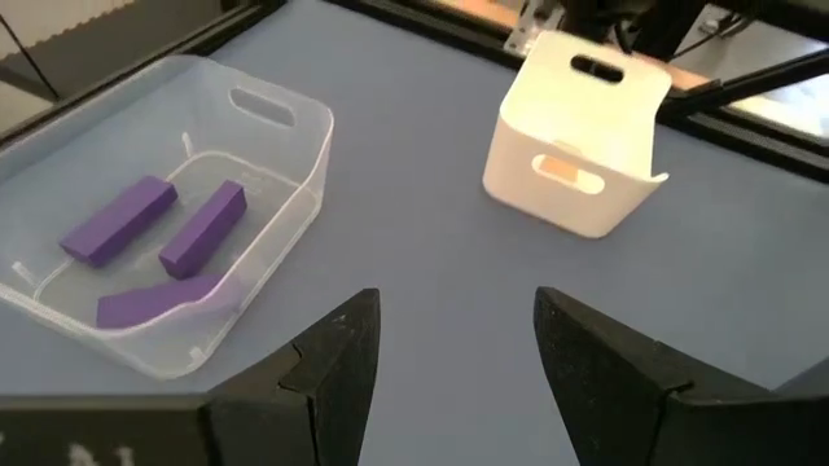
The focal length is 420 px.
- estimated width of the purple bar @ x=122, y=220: 1.1 inches
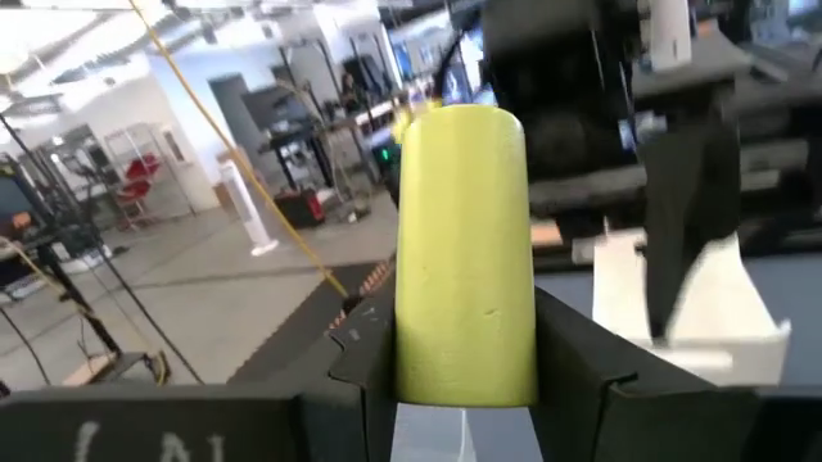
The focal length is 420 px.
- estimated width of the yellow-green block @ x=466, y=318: 1.1 inches
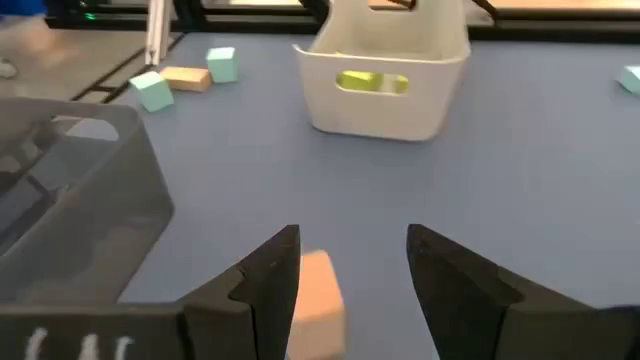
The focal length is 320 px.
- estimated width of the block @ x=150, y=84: 1.3 inches
